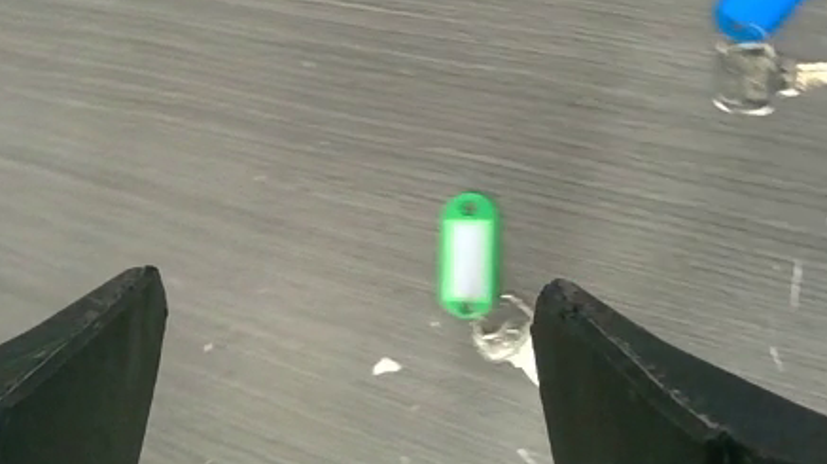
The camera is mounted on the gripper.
Q1. is the green-tagged key at [468, 226] over 40 mm wide
Format: JSON
A1. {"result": false}

Q2. Let me know the length of the green-tagged key at [468, 226]. (in mm) Format: JSON
A2. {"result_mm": 48}

Q3. Tell me how far into the scene the green-tagged key at [468, 226] sits, measured from the camera. (in mm) Format: JSON
A3. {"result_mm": 318}

